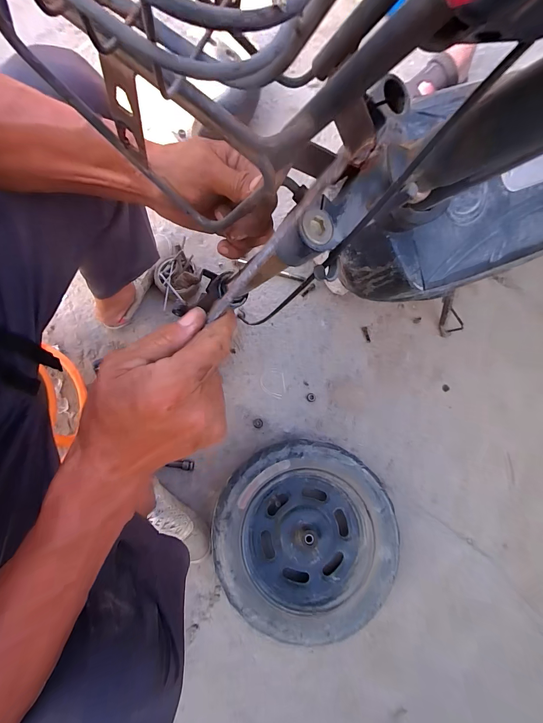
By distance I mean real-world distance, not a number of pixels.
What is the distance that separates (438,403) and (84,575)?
79.5 centimetres

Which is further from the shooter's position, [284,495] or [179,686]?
[284,495]

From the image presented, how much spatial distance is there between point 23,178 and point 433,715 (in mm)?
1132

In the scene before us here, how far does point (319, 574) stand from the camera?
62.7cm

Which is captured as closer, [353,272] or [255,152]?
[255,152]

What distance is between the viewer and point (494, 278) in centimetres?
86.2

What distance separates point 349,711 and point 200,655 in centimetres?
30.5

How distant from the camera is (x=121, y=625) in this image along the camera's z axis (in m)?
0.26

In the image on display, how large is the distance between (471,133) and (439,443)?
715mm

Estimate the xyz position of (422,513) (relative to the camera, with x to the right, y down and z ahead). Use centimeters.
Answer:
(34.9, 35.9, 72.7)

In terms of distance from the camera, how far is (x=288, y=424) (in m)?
0.73

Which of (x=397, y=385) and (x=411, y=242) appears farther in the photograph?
(x=397, y=385)

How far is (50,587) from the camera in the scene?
18.7cm

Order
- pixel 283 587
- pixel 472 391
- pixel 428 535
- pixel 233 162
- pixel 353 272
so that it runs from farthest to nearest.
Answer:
pixel 472 391 → pixel 428 535 → pixel 283 587 → pixel 353 272 → pixel 233 162

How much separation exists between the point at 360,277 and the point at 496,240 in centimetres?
21.0

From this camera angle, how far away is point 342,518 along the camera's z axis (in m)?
0.66

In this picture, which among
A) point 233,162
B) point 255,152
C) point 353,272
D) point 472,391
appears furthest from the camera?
point 472,391

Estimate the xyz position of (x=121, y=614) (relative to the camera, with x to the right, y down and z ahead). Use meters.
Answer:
(-0.138, 0.233, 0.265)

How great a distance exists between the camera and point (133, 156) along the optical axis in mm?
235

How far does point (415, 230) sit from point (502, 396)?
0.55 meters

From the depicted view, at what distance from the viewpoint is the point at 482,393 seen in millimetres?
785

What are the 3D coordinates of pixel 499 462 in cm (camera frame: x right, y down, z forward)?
(52.9, 24.0, 74.7)

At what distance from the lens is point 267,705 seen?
0.58 metres
